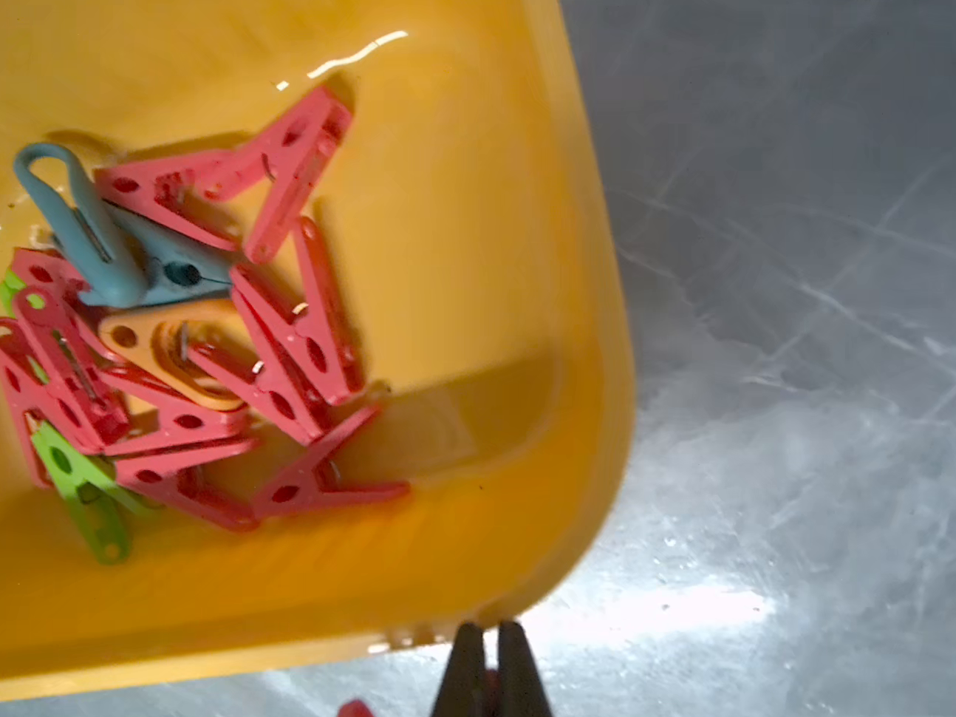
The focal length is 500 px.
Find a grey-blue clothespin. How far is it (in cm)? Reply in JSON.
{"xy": [93, 243], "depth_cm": 15.2}
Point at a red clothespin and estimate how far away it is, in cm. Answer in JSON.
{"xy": [309, 327], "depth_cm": 16.3}
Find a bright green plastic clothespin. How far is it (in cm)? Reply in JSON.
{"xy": [83, 480], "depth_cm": 18.4}
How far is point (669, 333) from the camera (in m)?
0.153
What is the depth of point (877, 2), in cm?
13.5
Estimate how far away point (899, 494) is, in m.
0.143
